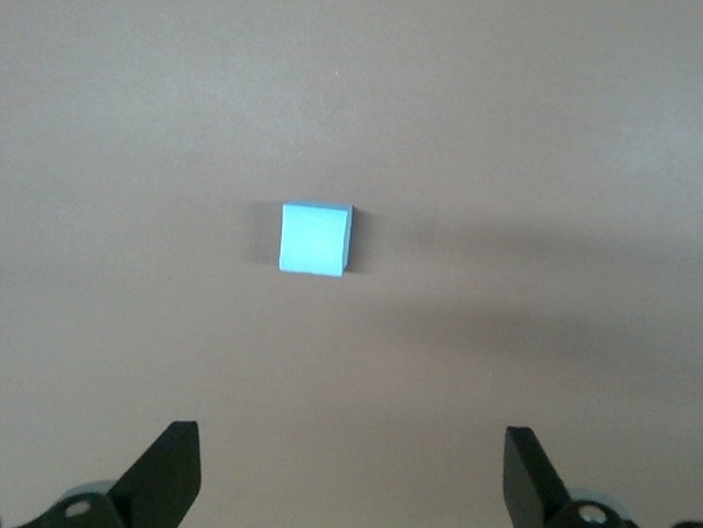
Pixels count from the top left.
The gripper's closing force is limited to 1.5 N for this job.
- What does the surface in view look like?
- It is a plain, smooth, greyish-beige surface with some soft shadows.
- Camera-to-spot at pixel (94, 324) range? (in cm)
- 56.7 cm
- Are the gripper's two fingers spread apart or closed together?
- The two fingers are spread wide apart.
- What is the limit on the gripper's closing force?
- 1.5 N
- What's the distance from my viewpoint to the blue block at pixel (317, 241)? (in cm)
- 47.2 cm
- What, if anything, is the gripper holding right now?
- The gripper isn't holding anything.
